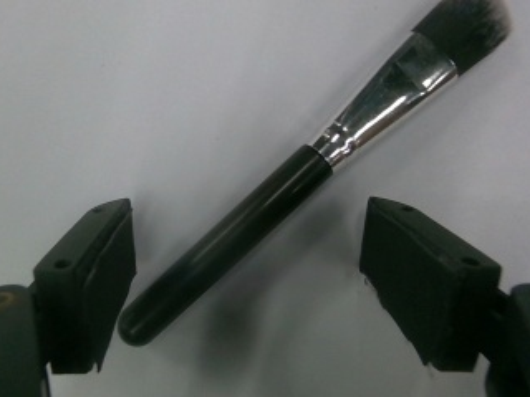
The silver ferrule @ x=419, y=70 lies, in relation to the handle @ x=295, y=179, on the right side of it in the image.
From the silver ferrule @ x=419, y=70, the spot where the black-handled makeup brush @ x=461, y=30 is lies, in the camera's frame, 1.1 centimetres right, 1.1 centimetres up and 0.0 centimetres back.
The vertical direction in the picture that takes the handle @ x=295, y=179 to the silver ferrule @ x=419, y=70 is up.
